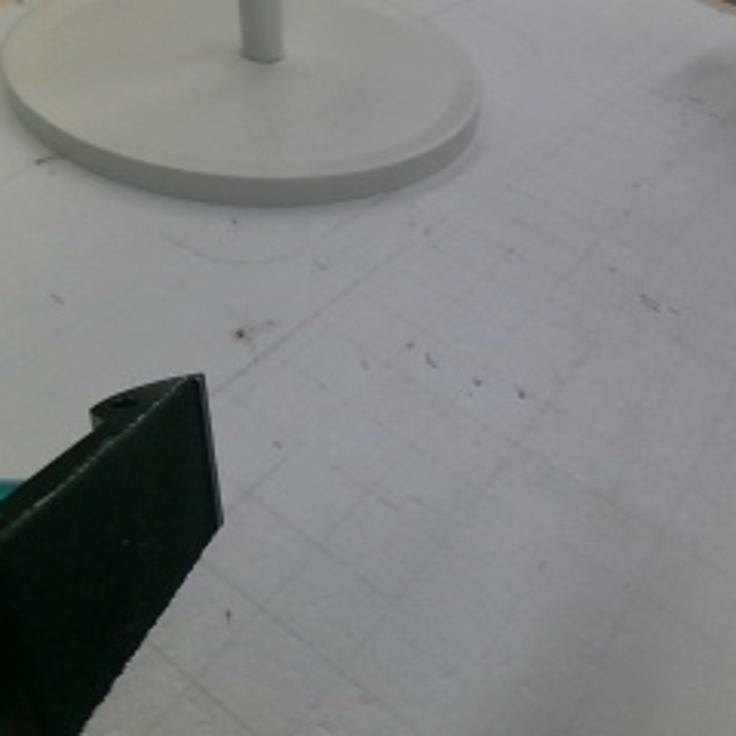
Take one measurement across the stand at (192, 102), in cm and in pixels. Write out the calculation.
Actual span: about 19.8 cm
Opposite edges: (10, 102), (479, 102)
Apparent span = 479 - 10 = 469 px
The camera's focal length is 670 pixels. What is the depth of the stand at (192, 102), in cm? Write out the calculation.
Depth = focal length * actual span / apparent span = 670 * 19.8 / 469 = 28.3 cm
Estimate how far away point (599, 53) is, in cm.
42.6
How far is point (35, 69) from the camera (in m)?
0.274
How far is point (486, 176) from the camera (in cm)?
29.9
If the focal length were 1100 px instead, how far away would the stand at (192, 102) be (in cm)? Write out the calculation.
Depth = focal length * actual span / apparent span = 1100 * 19.8 / 469 = 46.4 cm
